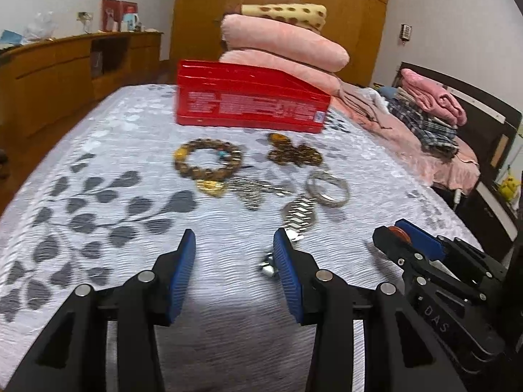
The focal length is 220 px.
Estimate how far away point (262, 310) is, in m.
0.109
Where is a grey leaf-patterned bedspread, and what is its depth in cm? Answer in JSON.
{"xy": [107, 203], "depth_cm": 15.5}
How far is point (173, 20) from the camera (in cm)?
320.0
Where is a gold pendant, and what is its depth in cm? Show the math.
Location: (215, 189)
Edges: (197, 186), (226, 190)
Size in the image = √((226 − 197)² + (190 − 186)²) = 29 px
True size ≈ 2.5 cm
Distance from the camera = focal length × true size / size in the image = 220 × 2.5 / 29 = 19.0 cm
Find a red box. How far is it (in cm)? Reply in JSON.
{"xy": [217, 94], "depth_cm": 28.2}
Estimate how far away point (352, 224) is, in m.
0.181
